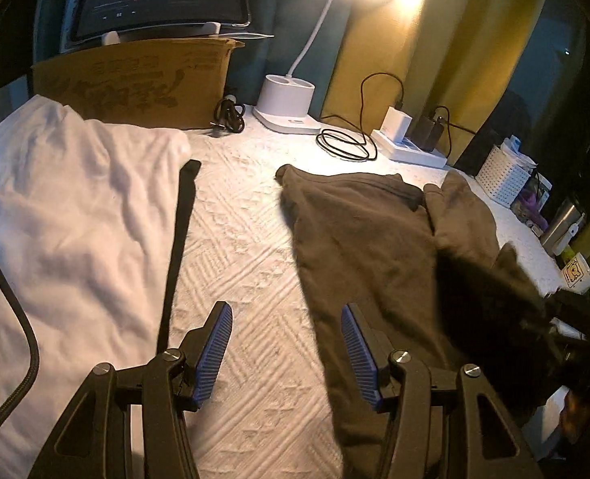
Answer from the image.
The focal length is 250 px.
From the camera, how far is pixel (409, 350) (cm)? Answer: 15.3
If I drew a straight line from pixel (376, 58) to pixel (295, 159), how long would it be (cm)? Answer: 25.4
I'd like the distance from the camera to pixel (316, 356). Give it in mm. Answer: 147
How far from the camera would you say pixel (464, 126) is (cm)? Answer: 41.7
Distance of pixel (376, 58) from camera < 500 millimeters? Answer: yep
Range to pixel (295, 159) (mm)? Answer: 306
